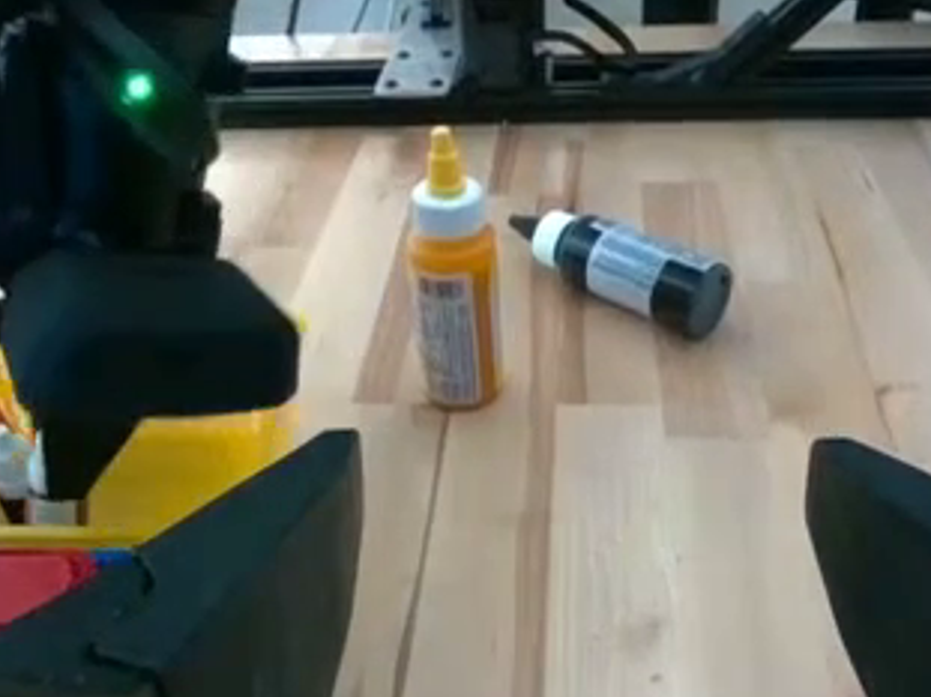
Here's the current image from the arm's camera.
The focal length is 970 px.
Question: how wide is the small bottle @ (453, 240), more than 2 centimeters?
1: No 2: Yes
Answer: 2

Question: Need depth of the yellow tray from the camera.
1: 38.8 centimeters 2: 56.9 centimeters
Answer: 1

